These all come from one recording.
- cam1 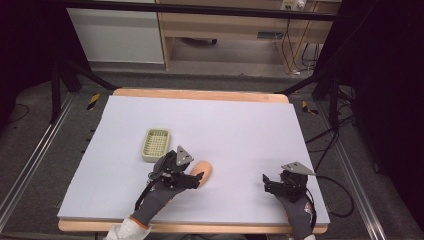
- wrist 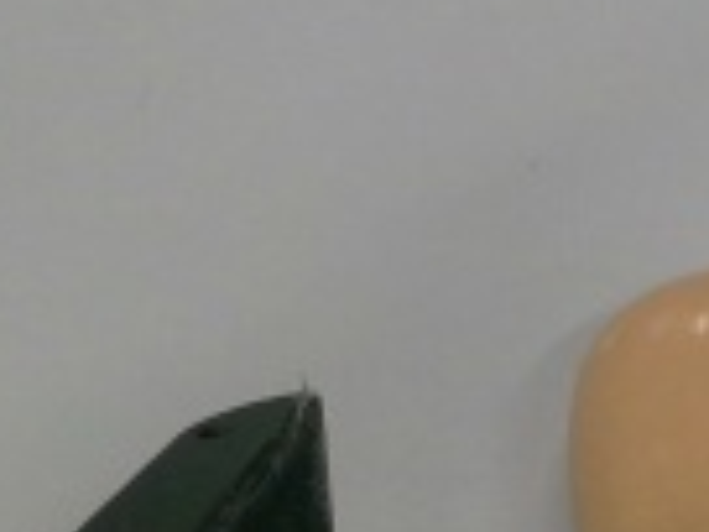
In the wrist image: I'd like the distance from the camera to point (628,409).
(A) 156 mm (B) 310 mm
(A)
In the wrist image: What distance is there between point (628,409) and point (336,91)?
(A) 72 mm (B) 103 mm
(B)
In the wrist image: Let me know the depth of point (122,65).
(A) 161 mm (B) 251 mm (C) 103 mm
(B)
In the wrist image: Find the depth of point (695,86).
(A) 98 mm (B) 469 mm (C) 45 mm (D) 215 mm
(D)
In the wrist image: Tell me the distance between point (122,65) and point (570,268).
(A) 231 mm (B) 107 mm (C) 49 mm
(B)
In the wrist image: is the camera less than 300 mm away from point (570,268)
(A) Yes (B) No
(A)
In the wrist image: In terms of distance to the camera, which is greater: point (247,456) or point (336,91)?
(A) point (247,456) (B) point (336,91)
(B)
